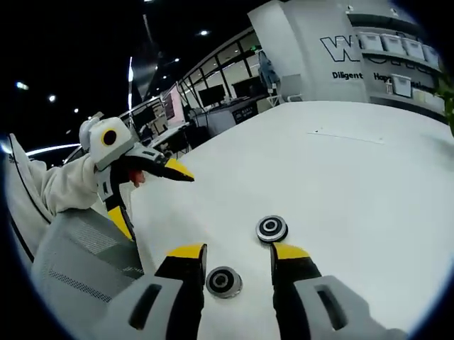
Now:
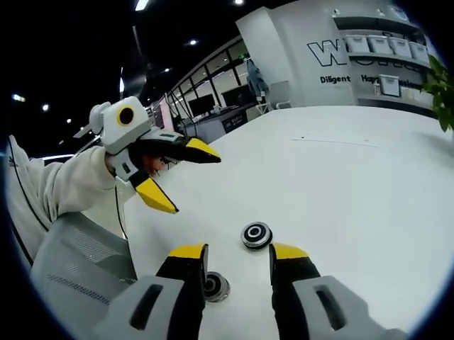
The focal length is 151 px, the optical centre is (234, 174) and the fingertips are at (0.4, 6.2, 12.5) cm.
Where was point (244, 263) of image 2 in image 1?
[258, 258]
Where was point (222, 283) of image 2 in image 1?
[235, 279]
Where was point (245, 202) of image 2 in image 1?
[259, 195]
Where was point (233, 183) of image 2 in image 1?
[245, 175]
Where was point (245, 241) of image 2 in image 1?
[259, 235]
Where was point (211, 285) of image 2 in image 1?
[223, 280]
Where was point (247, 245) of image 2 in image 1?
[262, 239]
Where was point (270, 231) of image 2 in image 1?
[286, 225]
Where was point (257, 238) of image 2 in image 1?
[273, 232]
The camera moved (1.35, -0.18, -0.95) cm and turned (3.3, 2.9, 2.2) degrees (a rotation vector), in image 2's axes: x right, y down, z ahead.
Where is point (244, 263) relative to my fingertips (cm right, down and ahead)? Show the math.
In image 1: (258, 258)
Lens distortion: too large to triangulate
Estimated depth ≈ 17.8 cm
Right of the camera ≈ 1.4 cm
Down from the camera ≈ 12.1 cm
Offset = (right, down, depth) − fingertips = (1.4, 12.1, 17.8) − (0.4, 6.2, 12.5) = (1.0, 5.9, 5.3) cm
Between the fingers? no
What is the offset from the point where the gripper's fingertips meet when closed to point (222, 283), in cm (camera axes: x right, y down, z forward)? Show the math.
In image 1: (235, 279)
Lens distortion: too large to triangulate
Estimated depth ≈ 14.3 cm
Right of the camera ≈ -1.4 cm
Down from the camera ≈ 12.9 cm
Offset = (right, down, depth) − fingertips = (-1.4, 12.9, 14.3) − (0.4, 6.2, 12.5) = (-1.8, 6.7, 1.8) cm
Between the fingers? no
